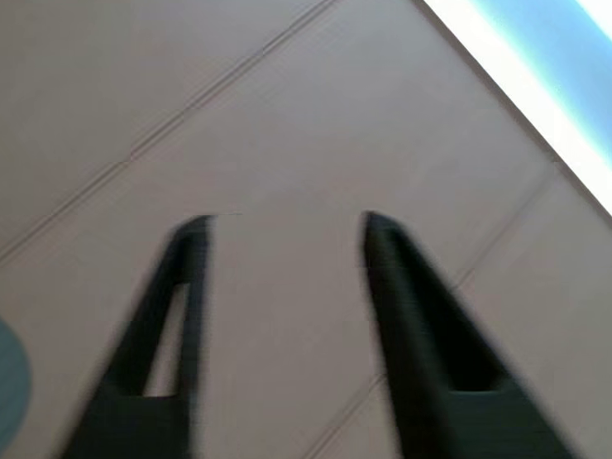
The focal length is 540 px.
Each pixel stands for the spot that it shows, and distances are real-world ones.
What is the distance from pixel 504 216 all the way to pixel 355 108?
0.483 metres

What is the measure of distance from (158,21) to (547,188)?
43.58 inches

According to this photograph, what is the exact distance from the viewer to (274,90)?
1321mm

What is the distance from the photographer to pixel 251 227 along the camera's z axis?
4.008 feet

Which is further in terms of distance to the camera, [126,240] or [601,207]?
[601,207]

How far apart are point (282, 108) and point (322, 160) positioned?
0.156 m

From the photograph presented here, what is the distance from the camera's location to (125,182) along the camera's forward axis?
1157mm

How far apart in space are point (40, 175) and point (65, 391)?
46.3 centimetres

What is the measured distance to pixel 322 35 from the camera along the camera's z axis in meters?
1.406

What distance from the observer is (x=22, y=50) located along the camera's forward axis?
45.62 inches

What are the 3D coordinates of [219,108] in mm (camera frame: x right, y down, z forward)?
(-206, -283, 1263)

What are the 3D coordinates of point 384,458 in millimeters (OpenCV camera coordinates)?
(169, 507, 1203)

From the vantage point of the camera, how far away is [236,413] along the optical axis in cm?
110.4

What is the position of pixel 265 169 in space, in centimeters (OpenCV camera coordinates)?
(-9.8, -14.1, 126.6)

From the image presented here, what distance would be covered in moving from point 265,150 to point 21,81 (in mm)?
570

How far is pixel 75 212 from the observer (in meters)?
1.114

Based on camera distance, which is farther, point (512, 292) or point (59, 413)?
point (512, 292)

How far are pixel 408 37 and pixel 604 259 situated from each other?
801mm

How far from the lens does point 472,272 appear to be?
1.398m

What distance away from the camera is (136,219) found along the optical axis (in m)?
1.147
